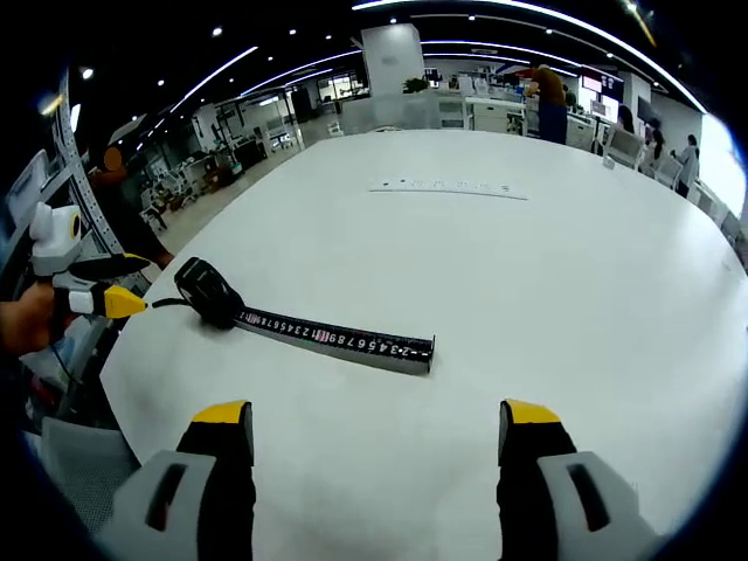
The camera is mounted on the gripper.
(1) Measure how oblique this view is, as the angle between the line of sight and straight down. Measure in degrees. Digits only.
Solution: 46
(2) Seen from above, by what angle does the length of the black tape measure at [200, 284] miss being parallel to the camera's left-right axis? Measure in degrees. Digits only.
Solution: 12
